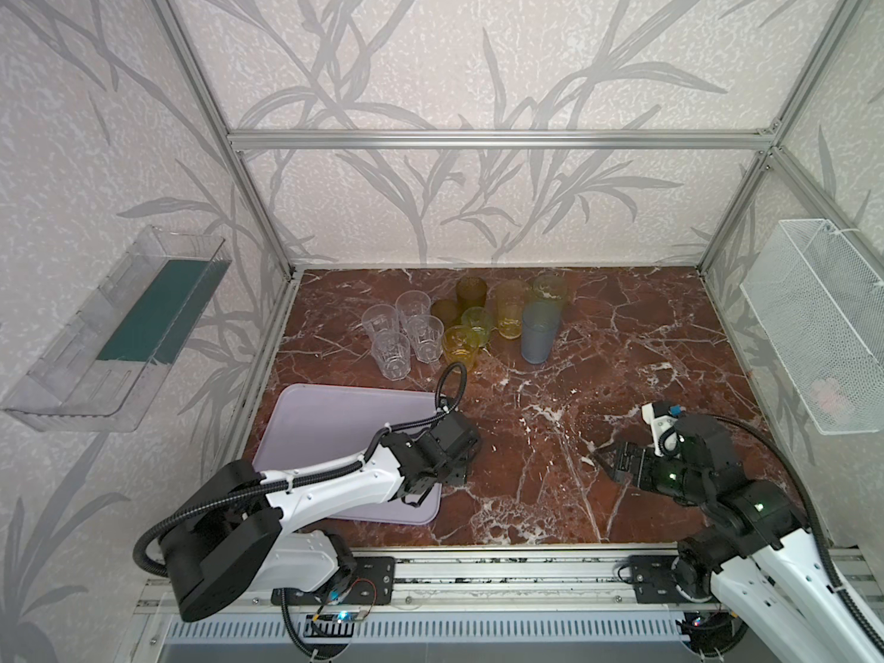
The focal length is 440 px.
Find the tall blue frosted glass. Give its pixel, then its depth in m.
(540, 329), 1.000 m
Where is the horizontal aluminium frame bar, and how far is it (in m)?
(243, 142), 0.962 m
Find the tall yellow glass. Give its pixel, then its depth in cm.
(510, 305), 101.4 cm
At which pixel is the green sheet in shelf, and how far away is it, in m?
(167, 318), 0.648 m
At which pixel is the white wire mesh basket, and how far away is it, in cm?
(847, 370), 78.4 cm
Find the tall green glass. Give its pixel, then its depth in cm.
(552, 284), 122.6 cm
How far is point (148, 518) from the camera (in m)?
0.76
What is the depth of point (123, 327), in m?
0.70
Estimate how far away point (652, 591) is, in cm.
73.9
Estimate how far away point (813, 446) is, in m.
0.90
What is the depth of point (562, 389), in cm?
99.8
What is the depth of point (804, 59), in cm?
86.4
